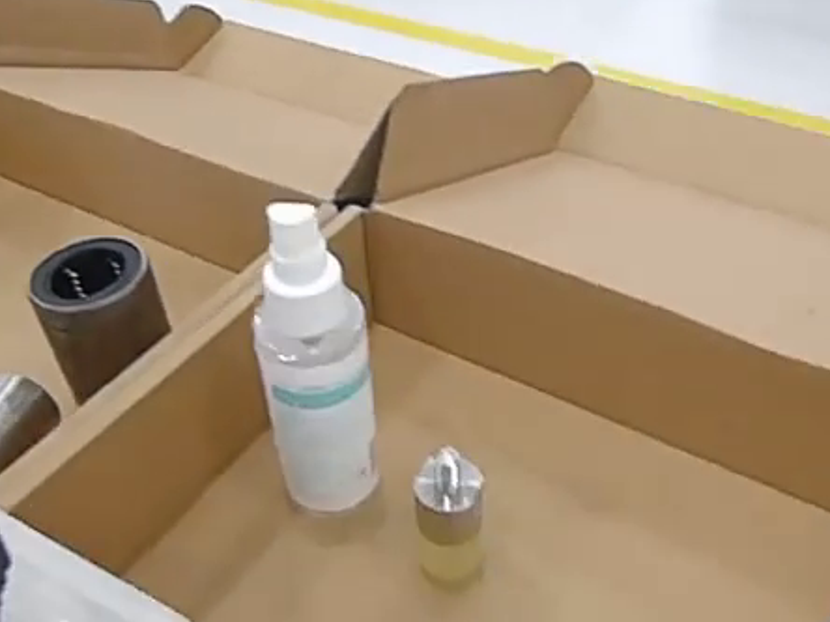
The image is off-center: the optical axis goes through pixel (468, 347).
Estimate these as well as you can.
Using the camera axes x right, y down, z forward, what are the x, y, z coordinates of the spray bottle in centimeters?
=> (-5.0, 1.3, 31.3)
